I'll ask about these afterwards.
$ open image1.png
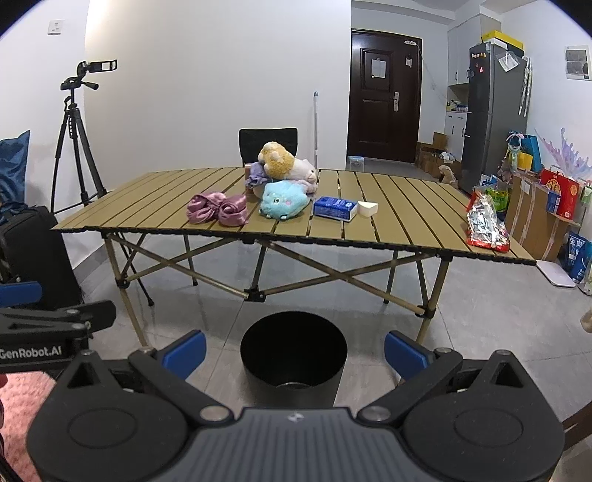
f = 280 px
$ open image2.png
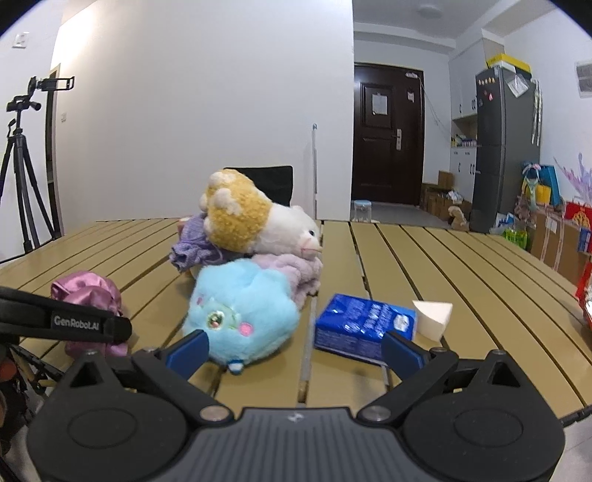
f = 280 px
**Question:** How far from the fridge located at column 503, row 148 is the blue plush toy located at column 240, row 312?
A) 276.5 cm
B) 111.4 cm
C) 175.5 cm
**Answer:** A)

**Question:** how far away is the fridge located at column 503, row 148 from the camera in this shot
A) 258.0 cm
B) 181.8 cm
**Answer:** B)

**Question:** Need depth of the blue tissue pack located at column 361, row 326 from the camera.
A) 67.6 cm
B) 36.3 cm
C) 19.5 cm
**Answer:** C)

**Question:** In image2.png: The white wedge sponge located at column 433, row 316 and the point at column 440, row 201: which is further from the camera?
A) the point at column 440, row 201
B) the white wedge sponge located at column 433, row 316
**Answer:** A)

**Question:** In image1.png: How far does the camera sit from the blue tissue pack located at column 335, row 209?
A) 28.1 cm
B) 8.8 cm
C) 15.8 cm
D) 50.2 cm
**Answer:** D)

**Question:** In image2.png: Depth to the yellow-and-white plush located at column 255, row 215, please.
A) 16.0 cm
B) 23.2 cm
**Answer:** B)

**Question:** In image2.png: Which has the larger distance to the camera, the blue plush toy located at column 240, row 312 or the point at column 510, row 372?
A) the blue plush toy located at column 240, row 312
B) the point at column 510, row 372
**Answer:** A)

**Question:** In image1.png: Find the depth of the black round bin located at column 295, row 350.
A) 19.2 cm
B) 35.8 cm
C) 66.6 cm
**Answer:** C)

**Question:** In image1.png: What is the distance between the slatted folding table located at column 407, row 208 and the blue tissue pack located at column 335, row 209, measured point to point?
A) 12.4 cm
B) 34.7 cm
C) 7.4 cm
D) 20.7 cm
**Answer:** D)

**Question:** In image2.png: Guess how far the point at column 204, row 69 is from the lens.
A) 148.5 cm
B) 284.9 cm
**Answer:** A)

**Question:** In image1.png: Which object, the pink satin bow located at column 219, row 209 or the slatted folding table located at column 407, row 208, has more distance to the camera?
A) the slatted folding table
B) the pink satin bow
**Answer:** A)

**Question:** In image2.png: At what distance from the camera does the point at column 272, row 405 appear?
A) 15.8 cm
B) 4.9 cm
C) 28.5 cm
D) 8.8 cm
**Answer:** A)

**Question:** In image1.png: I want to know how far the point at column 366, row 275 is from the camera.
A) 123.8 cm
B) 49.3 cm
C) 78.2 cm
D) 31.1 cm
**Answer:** A)

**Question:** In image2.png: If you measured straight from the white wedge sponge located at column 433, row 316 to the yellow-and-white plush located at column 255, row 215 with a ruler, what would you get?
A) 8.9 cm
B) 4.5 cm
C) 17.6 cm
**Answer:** C)

